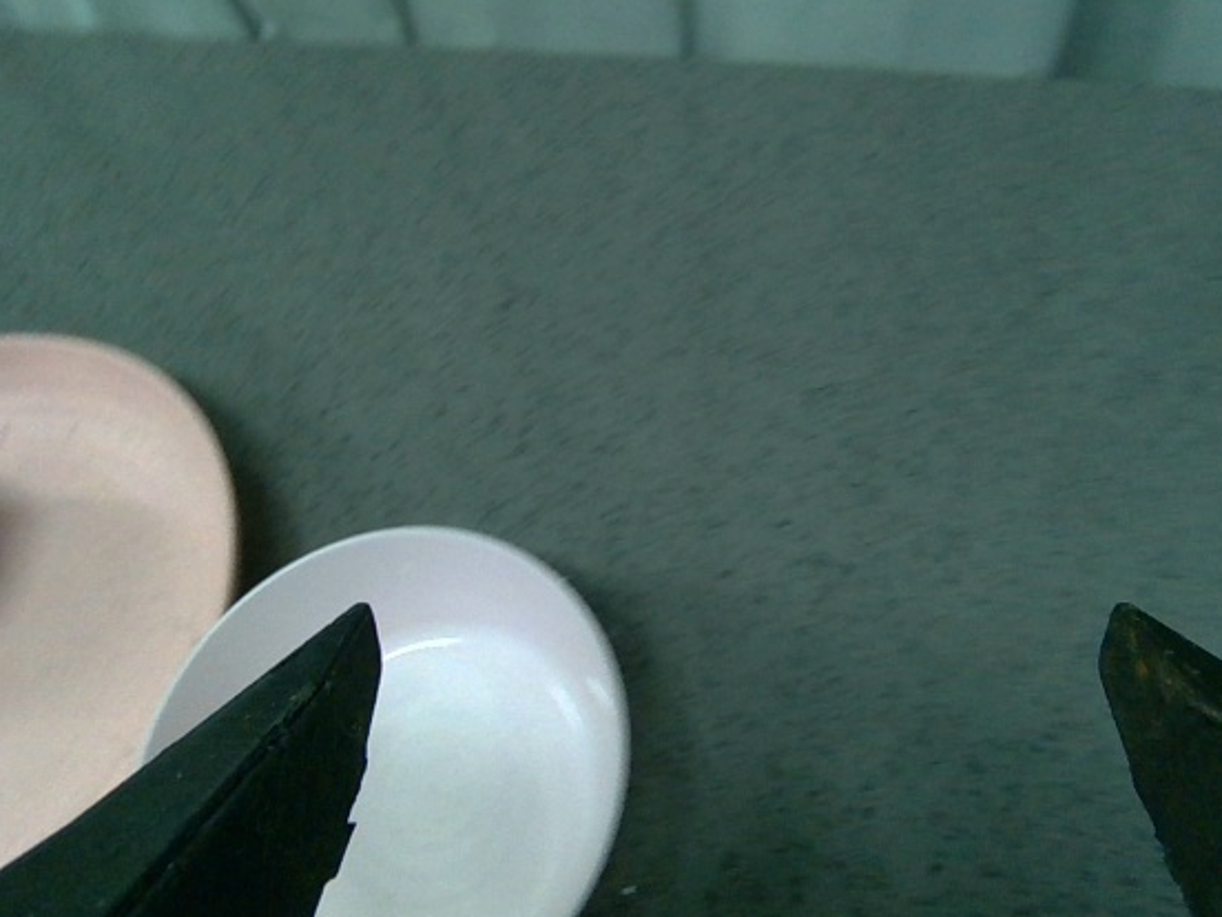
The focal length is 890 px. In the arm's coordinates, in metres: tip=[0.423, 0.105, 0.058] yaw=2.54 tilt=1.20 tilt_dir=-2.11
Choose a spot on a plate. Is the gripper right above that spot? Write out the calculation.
Plate: at (485, 816)
Where the gripper would land: (763, 899)
Gap right in the picture ≈ -0.073 m
Gap up in the picture ≈ 0.019 m
Picture right, in the arm's axes = (cos(yaw), sin(yaw)) = (cos(2.54), sin(2.54)) = (-0.824, 0.566)
Picture up, in the arm's axes = (-sin(yaw), cos(yaw)) = (-0.566, -0.824)
Move = gap right * picture right + gap up * picture up = -0.073 * (-0.824, 0.566) + 0.019 * (-0.566, -0.824) = (0.049, -0.057) m
New position = tip + move = (0.423, 0.105) + (0.049, -0.057) = (0.472, 0.048) m
Distance to move = sqrt(0.049^2 + (-0.057)^2) = 0.075 m
Lined up (within 0.02 m)? 0.075 >= 0.02, so no
